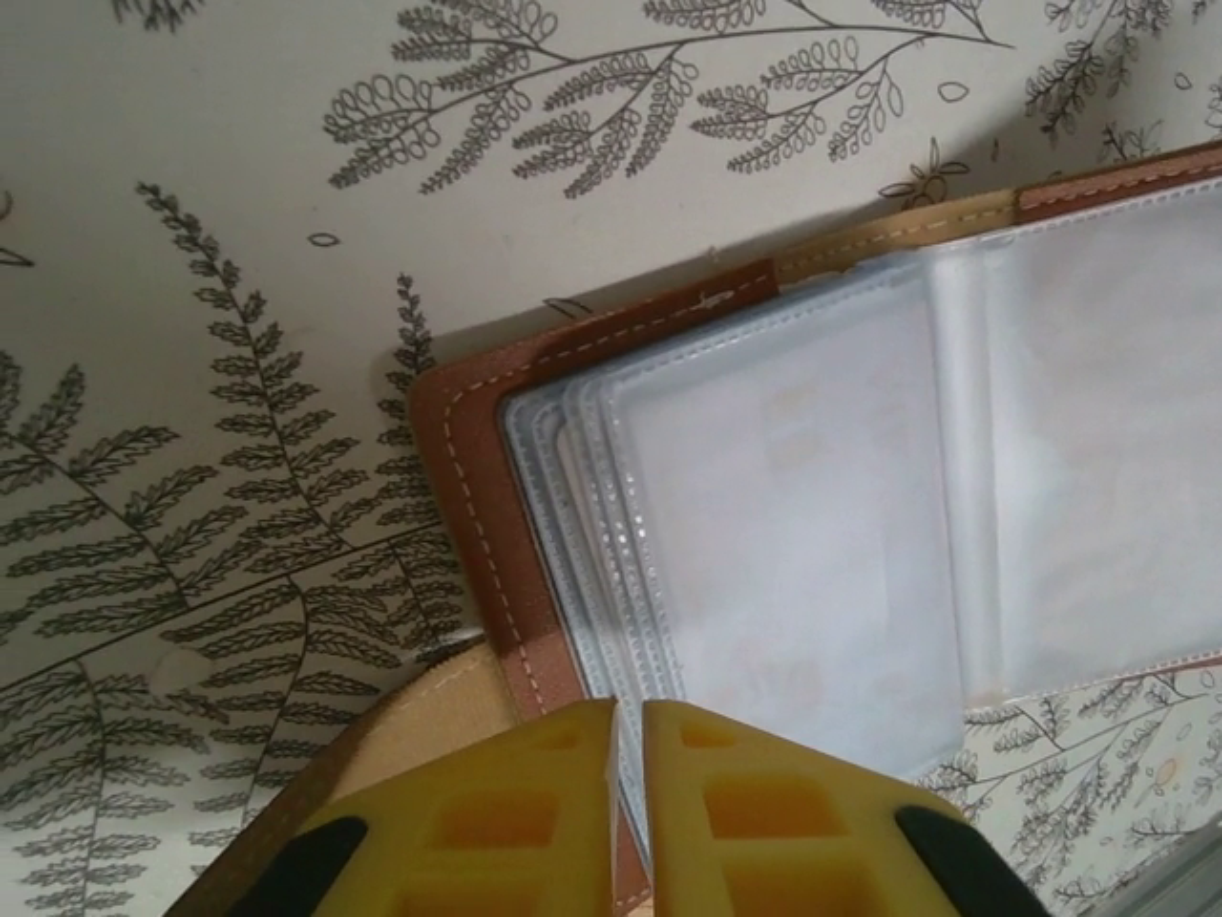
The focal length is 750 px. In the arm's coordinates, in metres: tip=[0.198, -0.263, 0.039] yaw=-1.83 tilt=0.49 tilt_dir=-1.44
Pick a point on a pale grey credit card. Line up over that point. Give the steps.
Pale grey credit card: pixel (764, 554)
Going straight down, the gripper lands at: (576, 665)
Offset right in the picture ≈ 0.031 m
Offset up in the picture ≈ 0.013 m
Picture right, in the arm's axes = (cos(yaw), sin(yaw)) = (cos(-1.83), sin(-1.83)) = (-0.256, -0.967)
Picture up, in the arm's axes = (-sin(yaw), cos(yaw)) = (0.967, -0.256)
Move = offset right · picture right + offset up · picture up = 0.031 · (-0.256, -0.967) + 0.013 · (0.967, -0.256) = (0.005, -0.033) m
New position = tip + move = (0.198, -0.263) + (0.005, -0.033) = (0.203, -0.296) m
Distance to move = √(0.005² + (-0.033)²) = 0.033 m
Lined up before moving (within 0.02 m)? 0.033 ≥ 0.02, so no
